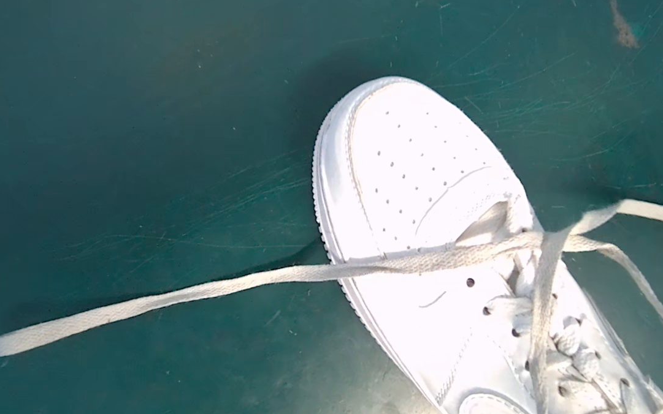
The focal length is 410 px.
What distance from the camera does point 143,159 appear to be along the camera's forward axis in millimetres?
230

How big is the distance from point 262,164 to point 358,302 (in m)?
0.087

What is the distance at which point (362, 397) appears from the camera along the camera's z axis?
22.9 cm

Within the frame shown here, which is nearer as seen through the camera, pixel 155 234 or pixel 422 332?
pixel 422 332

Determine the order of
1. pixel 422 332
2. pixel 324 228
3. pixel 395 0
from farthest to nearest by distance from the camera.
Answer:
pixel 395 0 > pixel 324 228 > pixel 422 332

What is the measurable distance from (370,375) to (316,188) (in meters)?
0.101

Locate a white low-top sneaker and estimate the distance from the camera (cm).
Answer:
(429, 196), 17.6 cm

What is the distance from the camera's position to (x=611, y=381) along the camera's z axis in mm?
145

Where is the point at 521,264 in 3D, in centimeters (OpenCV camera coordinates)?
(7.9, 2.3, 16.4)

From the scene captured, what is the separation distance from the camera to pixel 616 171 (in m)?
0.240

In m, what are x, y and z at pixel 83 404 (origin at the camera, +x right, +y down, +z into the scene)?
(-0.125, 0.094, 0.225)

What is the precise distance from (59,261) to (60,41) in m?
0.107

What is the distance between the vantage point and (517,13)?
0.241m

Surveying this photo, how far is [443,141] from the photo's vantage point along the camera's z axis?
0.592 ft

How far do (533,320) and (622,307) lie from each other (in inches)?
5.04

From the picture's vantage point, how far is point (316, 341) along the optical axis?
230 mm

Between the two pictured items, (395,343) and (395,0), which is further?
(395,0)

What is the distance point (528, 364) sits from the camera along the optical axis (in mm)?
159
